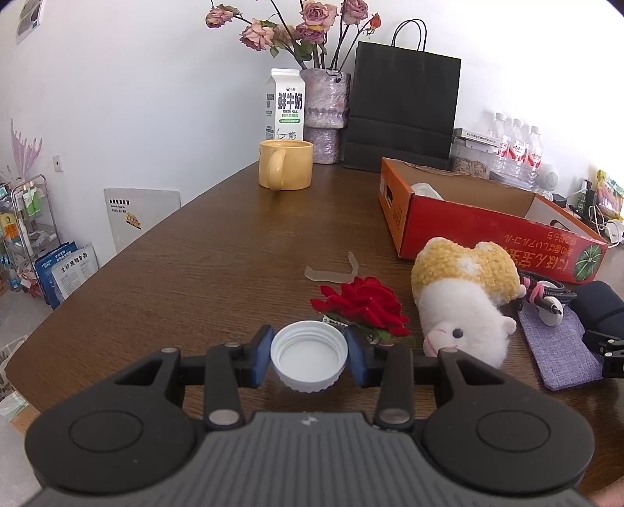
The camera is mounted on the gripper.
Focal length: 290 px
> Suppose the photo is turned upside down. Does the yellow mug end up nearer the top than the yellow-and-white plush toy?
no
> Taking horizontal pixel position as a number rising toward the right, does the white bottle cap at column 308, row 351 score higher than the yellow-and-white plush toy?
no
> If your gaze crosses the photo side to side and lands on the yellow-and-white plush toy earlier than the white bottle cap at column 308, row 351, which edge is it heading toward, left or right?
left
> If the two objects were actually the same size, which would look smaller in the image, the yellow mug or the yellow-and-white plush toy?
the yellow mug
